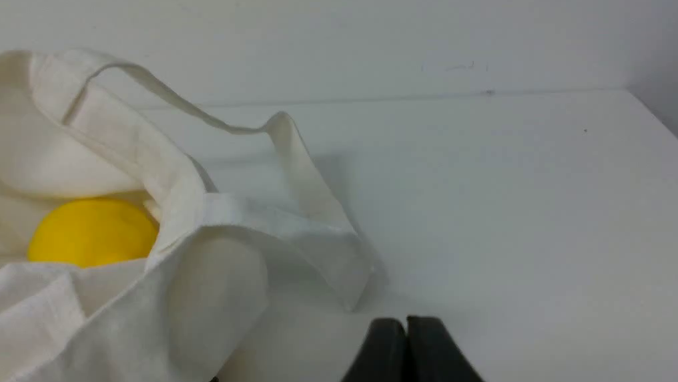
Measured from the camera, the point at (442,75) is 605 mm away.
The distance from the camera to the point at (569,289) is 380 mm.
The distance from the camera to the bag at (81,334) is 215 mm.
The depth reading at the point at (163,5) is 550 mm.
